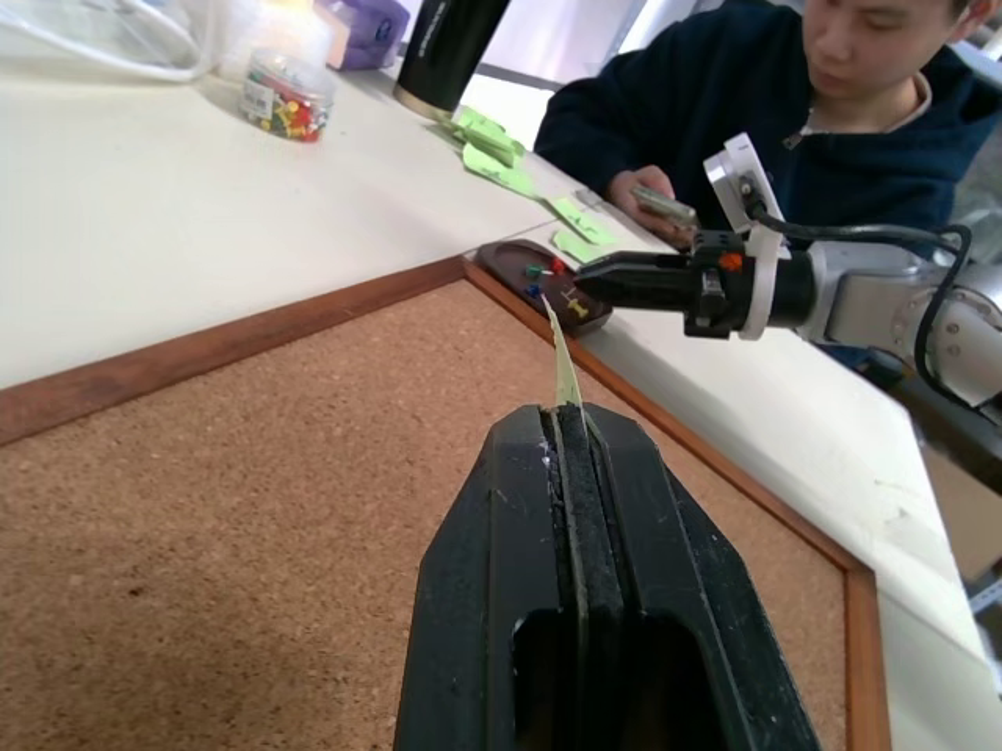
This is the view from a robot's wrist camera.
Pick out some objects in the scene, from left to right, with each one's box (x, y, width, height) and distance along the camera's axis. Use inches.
1. cork board: [0, 268, 888, 483]; 6.6 in
2. clear plastic jar: [241, 50, 92, 92]; 16.5 in
3. black tumbler: [395, 0, 114, 119]; 23.2 in
4. dark brown tray: [476, 239, 138, 96]; 16.4 in

